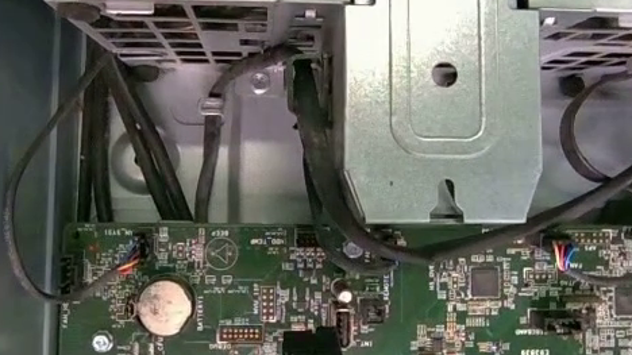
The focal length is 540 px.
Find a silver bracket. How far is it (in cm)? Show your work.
Position in the image: (438, 72)
Edges: (345, 46), (538, 46)
Size in pixels = 538 - 345 = 193 px
Real size ≈ 4.7 cm
Depth = focal length × real size / size in pixels = 540 × 4.7 / 193 = 13.2 cm
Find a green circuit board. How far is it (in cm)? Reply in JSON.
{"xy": [489, 327], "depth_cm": 20.7}
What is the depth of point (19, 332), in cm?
17.4
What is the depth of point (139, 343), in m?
0.201
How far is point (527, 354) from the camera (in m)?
0.207
